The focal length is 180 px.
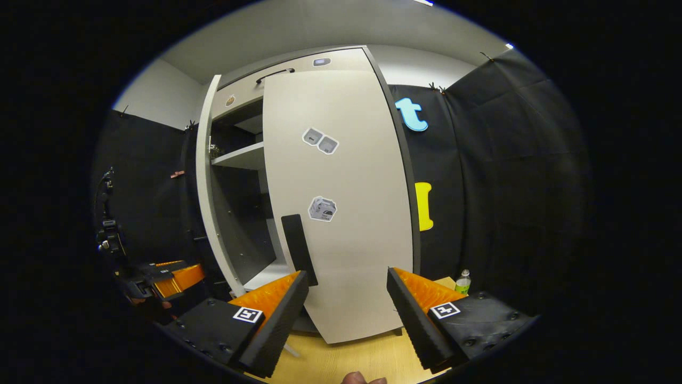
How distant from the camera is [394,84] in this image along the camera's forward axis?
35.96 inches

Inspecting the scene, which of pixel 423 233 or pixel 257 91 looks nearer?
pixel 257 91

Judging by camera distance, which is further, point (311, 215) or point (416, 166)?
point (416, 166)

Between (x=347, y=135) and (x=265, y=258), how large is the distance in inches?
24.00

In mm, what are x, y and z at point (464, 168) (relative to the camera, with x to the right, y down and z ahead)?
(790, -203, 877)

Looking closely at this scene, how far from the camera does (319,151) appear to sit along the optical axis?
0.319m

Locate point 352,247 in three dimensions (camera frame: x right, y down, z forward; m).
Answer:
(0.022, 0.118, 0.332)

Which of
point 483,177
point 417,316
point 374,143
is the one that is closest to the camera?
point 417,316

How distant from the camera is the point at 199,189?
1.077 ft

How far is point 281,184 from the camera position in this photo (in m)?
0.320

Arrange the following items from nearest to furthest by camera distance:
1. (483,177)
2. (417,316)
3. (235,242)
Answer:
(417,316) < (235,242) < (483,177)

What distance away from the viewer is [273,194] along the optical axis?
1.047ft

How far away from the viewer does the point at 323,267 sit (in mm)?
334

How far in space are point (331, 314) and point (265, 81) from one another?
704mm

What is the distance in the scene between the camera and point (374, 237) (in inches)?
13.01

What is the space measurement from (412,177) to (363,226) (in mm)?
151

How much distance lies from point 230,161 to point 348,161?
0.369 m

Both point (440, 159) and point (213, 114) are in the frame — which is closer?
point (213, 114)

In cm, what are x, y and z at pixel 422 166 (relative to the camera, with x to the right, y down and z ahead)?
(48.2, -19.9, 92.2)

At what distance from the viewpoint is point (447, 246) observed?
36.76 inches

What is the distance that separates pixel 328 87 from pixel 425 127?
2.747 feet

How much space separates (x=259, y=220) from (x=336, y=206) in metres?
0.463

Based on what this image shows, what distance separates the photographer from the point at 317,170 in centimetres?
32.1
